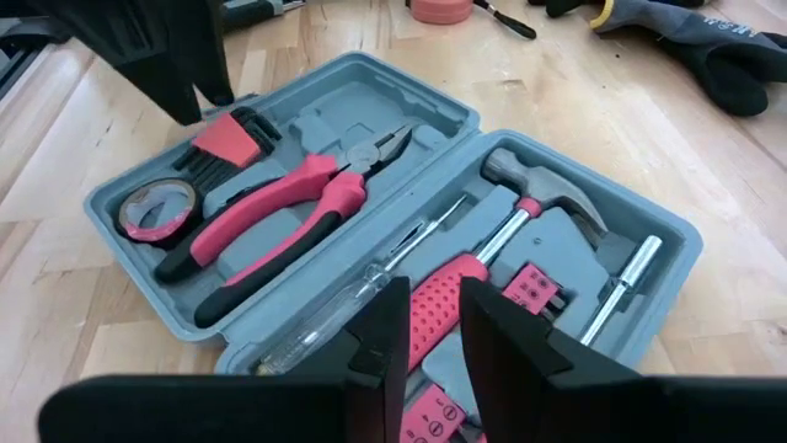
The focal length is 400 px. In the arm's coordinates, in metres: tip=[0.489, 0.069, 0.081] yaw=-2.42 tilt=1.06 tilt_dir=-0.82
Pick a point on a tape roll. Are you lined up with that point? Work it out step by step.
Tape roll: pixel (162, 204)
Spot straight below the gripper: (430, 373)
Gap right in the image ≈ -0.142 m
Gap up in the image ≈ 0.092 m
Image right, in the arm's axes = (cos(yaw), sin(yaw)) = (cos(-2.42), sin(-2.42)) = (-0.751, -0.661)
Image up, in the arm's axes = (-sin(yaw), cos(yaw)) = (0.661, -0.751)
Move = gap right × image right + gap up × image up = -0.142 × (-0.751, -0.661) + 0.092 × (0.661, -0.751) = (0.167, 0.025) m
Goal = tip + move = (0.489, 0.069) + (0.167, 0.025) = (0.656, 0.094) m
Length of the move = √(0.167² + 0.025²) = 0.169 m
Lined up (within 0.02 m)? 0.169 ≥ 0.02, so no
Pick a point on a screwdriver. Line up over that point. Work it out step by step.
Screwdriver: pixel (312, 334)
Spot straight below the gripper: (430, 373)
Gap right in the image ≈ -0.048 m
Gap up in the image ≈ 0.016 m
Image right, in the arm's axes = (cos(yaw), sin(yaw)) = (cos(-2.42), sin(-2.42)) = (-0.751, -0.661)
Image up, in the arm's axes = (-sin(yaw), cos(yaw)) = (0.661, -0.751)
Move = gap right × image right + gap up × image up = -0.048 × (-0.751, -0.661) + 0.016 × (0.661, -0.751) = (0.047, 0.020) m
Goal = tip + move = (0.489, 0.069) + (0.047, 0.020) = (0.536, 0.089) m
Length of the move = √(0.047² + 0.020²) = 0.051 m
Lined up already (within 0.02 m)? 0.051 ≥ 0.02, so no
